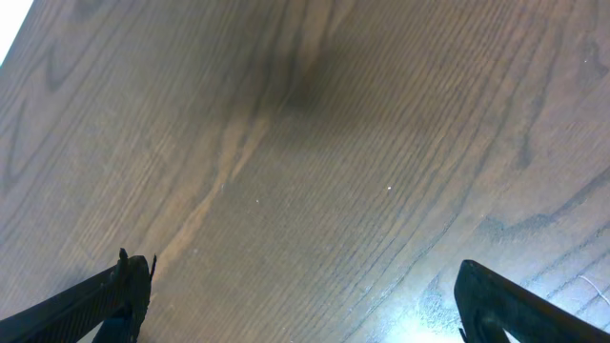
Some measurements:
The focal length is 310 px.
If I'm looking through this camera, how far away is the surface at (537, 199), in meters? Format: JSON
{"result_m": 0.214}
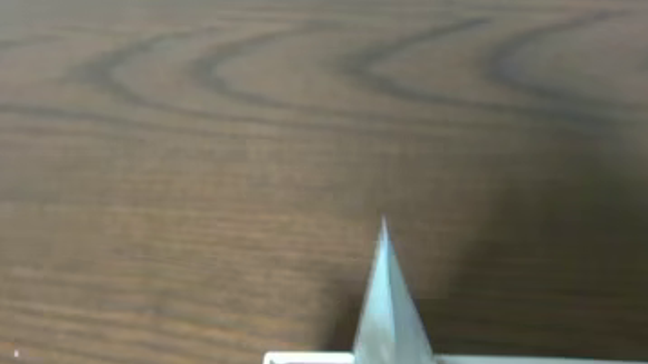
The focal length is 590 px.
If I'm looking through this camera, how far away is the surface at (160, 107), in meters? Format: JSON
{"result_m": 0.424}
